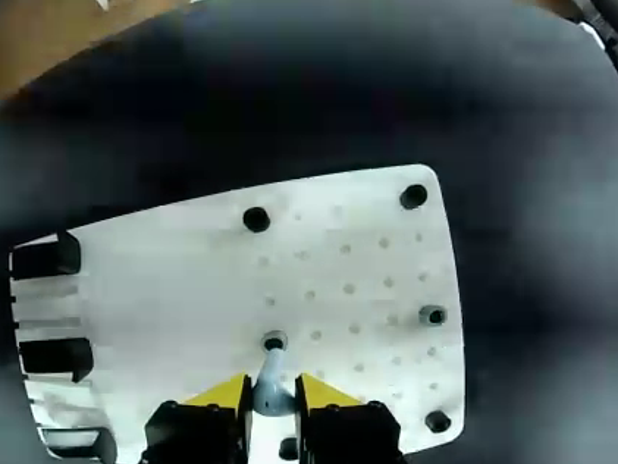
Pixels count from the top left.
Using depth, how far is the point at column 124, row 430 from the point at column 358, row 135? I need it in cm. roughly 22.8 centimetres
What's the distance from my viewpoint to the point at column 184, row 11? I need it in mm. roughly 199 millimetres
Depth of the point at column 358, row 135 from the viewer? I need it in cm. roughly 17.2 centimetres
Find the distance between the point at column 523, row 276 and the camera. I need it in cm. roughly 15.9 centimetres
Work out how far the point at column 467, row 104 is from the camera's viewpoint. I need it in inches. roughly 7.0 inches
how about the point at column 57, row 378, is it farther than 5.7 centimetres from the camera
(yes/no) yes
